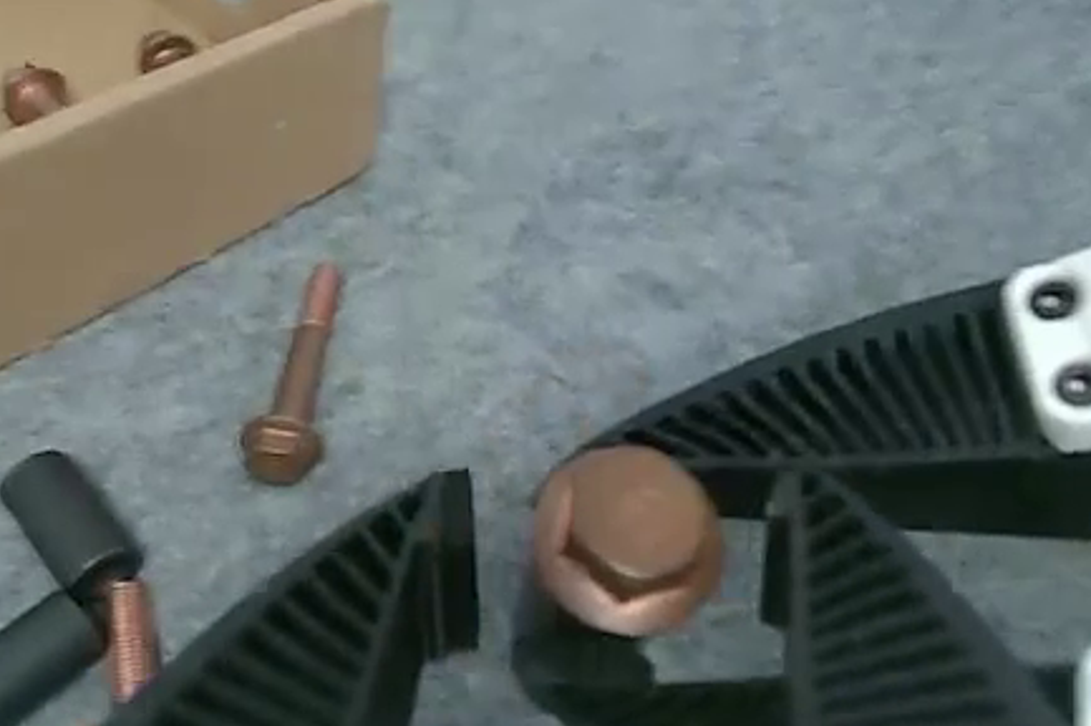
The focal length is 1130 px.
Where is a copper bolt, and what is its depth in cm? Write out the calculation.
Position in the image: (626, 530)
Endpoints: (535, 541), (721, 541)
Apparent size = 721 - 535 = 186 px
Physical size ≈ 2.0 cm
Distance from the camera = focal length * physical size / apparent size = 1130 * 2.0 / 186 = 12.2 cm
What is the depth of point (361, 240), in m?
0.351
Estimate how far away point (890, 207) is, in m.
0.396
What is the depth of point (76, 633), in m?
0.242
